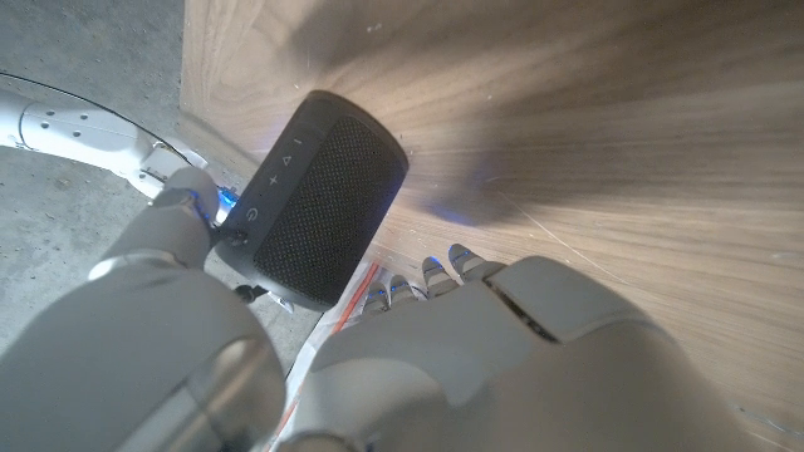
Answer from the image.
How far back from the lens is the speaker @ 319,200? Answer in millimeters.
About 147 mm.
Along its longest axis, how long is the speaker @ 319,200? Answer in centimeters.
Best guess, 10.1 cm.
